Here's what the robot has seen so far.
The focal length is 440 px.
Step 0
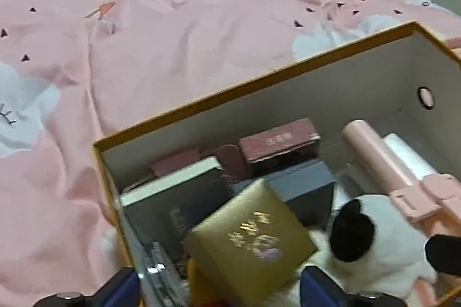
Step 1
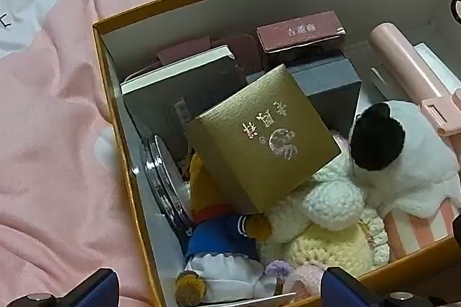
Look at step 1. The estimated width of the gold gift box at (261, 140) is 0.06 metres.
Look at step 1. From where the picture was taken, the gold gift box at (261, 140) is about 0.22 metres away.
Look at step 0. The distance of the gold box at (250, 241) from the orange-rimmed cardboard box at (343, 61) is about 0.19 metres.
